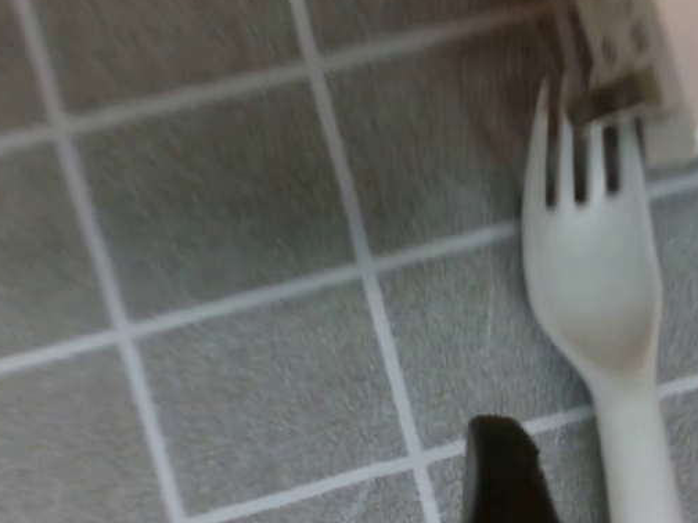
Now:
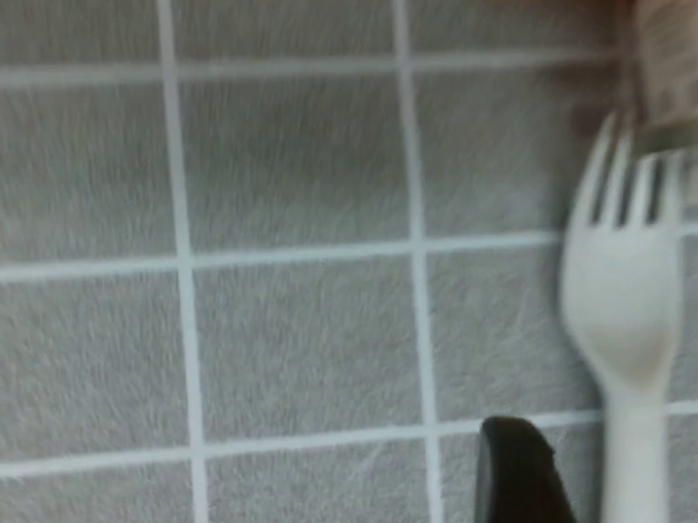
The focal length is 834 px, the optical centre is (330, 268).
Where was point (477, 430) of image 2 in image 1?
[464, 450]
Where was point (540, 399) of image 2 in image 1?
[528, 404]
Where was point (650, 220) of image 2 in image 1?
[611, 191]
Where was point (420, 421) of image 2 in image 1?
[404, 452]
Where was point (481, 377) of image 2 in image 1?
[460, 391]
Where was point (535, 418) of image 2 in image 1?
[525, 424]
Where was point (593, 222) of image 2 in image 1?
[549, 204]
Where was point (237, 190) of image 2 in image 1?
[164, 247]
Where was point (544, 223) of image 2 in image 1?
[498, 215]
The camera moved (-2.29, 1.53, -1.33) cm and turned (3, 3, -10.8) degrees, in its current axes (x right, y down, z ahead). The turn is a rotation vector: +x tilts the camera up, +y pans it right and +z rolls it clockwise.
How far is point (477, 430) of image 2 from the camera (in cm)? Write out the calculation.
Match in image 1: (464, 450)
Lens distortion: small
With the camera's turn undone = (464, 450) rotated by (-3, -3, 10.8) degrees = (381, 513)
Disparity in x = 381 − 477 = -96 px
Pixels from centre = 381 − 330 = 51 px
Depth = (focal length × move right − pixels from centre × move ahead) / disparity = (834 × (-2.29) − 51 × (-1.33)) / (-96) = (-1909.86 − (-67.83)) / (-96) = -1842.03 / (-96) = 19.2 cm
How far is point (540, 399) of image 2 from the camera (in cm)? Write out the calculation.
Match in image 1: (528, 404)
Lens distortion: small
With the camera's turn undone = (528, 404) rotated by (-3, -3, 10.8) degrees = (452, 478)
Disparity in x = 452 − 540 = -88 px
Pixels from centre = 452 − 330 = 122 px
Depth = (focal length × move right − pixels from centre × move ahead) / disparity = (834 × (-2.29) − 122 × (-1.33)) / (-88) = (-1909.86 − (-162.26)) / (-88) = -1747.6 / (-88) = 19.9 cm
